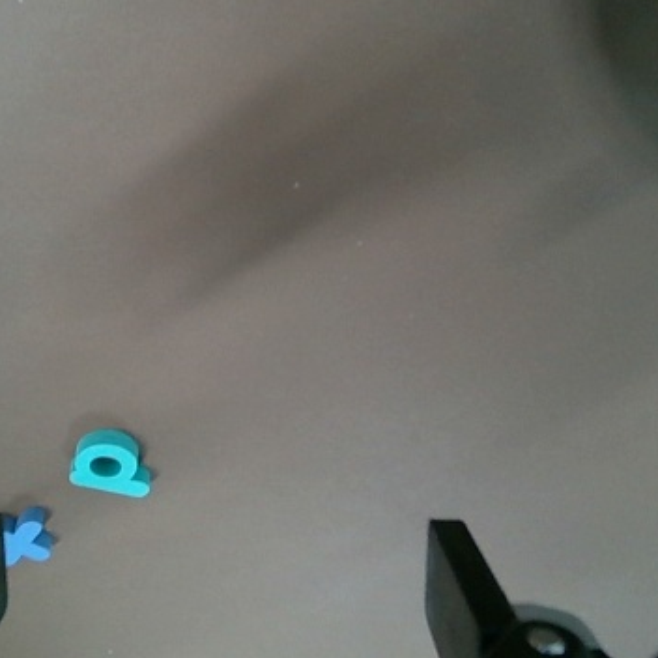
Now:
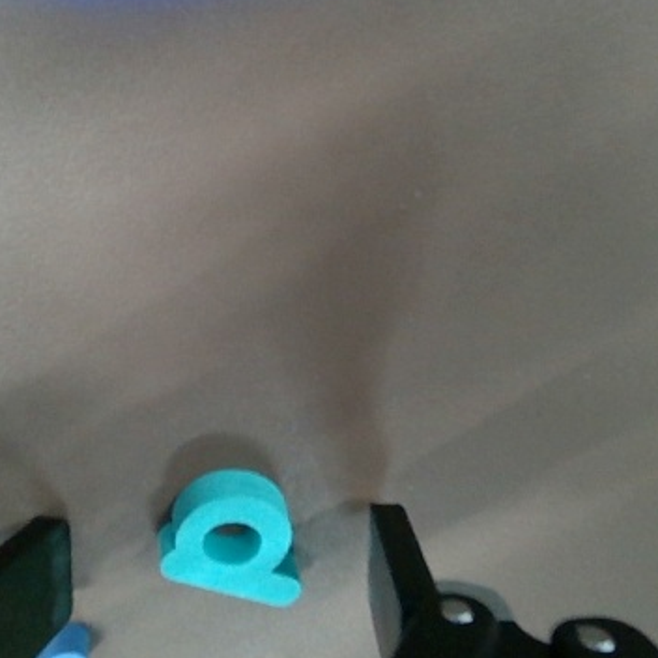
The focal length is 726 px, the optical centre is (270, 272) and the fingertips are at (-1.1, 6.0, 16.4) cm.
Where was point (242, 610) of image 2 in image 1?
[118, 499]
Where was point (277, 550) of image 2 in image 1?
[131, 469]
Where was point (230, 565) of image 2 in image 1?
[107, 477]
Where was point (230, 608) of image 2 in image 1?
[111, 498]
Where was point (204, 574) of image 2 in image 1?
[94, 482]
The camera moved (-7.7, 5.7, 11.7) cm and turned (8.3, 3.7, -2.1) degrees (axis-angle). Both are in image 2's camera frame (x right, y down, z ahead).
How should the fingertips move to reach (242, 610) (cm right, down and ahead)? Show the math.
Same point in image 1: (118, 499)
Lens distortion: small
Corrected for the turn = (118, 499) rotated by (-8.3, -3.7, 2.1) degrees = (47, 619)
Disparity in x = 47 - 242 = -195 px
Pixels from centre = 47 - 270 = -223 px
Depth = (focal length * move right - pixels from centre * move ahead) / disparity = (726 * (-7.7) - (-223) * 11.7) / (-195) = (-5590.2 - (-2609.1)) / (-195) = -2981.1 / (-195) = 15.3 cm
Right of the camera = (x - centre x) * depth / focal length = (242 - 270) * 15.3 / 726 = -0.6 cm
Down from the camera = (y - centre y) * depth / focal length = (610 - 272) * 15.3 / 726 = 7.1 cm
Offset = (right, down, depth) - fingertips = (-0.6, 7.1, 15.3) - (-1.1, 6.0, 16.4) = (0.5, 1.1, -1.1) cm
If I closed now, would that point be between the fingertips? maybe
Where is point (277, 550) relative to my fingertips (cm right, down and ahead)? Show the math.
Same point in image 1: (131, 469)
Lens distortion: small
Corrected for the turn = (131, 469) rotated by (-8.3, -3.7, 2.1) degrees = (63, 585)
Disparity in x = 63 - 277 = -214 px
Pixels from centre = 63 - 270 = -207 px
Depth = (focal length * move right - pixels from centre * move ahead) / disparity = (726 * (-7.7) - (-207) * 11.7) / (-214) = (-5590.2 - (-2421.9)) / (-214) = -3168.3 / (-214) = 14.8 cm
Right of the camera = (x - centre x) * depth / focal length = (277 - 270) * 14.8 / 726 = 0.1 cm
Down from the camera = (y - centre y) * depth / focal length = (550 - 272) * 14.8 / 726 = 5.7 cm
Offset = (right, down, depth) - fingertips = (0.1, 5.7, 14.8) - (-1.1, 6.0, 16.4) = (1.2, -0.3, -1.6) cm
If I closed now, would that point be between the fingertips? yes
